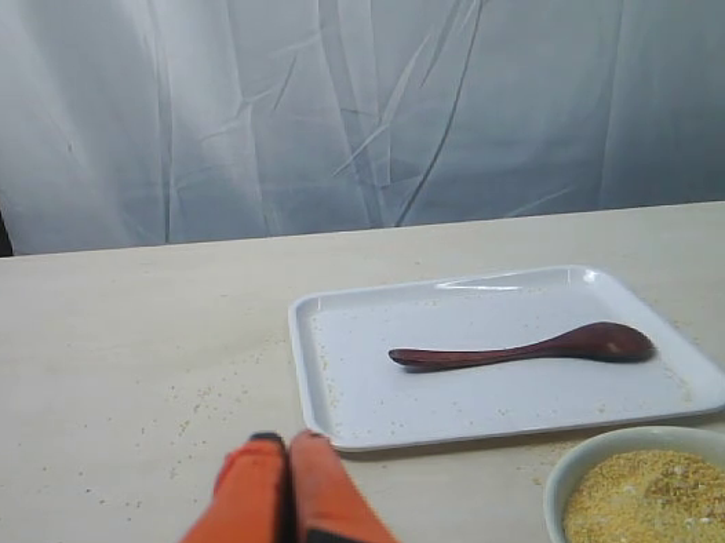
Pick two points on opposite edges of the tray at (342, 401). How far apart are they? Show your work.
True span: about 27.6 cm
Edge pixels: (297, 375), (685, 336)
Apparent span = sqrt((685 - 297)^2 + (375 - 336)^2) = 390 px
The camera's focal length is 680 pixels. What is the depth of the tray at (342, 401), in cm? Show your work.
Distance = focal length * true span / apparent span = 680 * 27.6 / 390 = 48.1 cm
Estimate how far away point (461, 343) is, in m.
0.519
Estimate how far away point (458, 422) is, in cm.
43.7
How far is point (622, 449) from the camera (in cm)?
36.0
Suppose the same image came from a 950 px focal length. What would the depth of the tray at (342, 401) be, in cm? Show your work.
Distance = focal length * true span / apparent span = 950 * 27.6 / 390 = 67.2 cm
